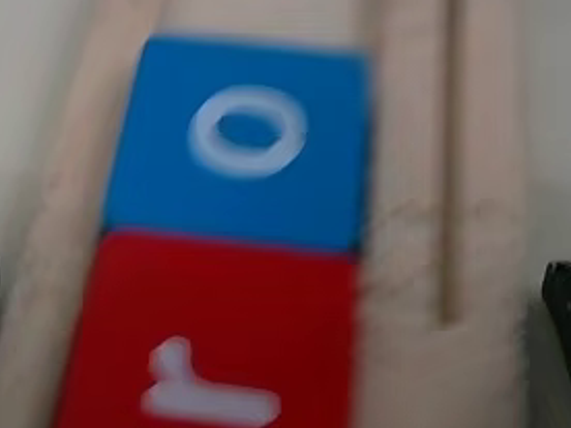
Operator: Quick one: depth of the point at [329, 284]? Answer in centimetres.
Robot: 9.1 cm
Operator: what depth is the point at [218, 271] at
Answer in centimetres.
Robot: 9.1 cm
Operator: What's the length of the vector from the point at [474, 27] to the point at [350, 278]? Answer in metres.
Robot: 0.048 m
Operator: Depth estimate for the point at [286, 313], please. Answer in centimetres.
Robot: 8.9 cm
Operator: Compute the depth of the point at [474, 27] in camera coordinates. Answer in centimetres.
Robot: 12.0 cm
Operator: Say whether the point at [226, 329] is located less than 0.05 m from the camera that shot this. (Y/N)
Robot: N
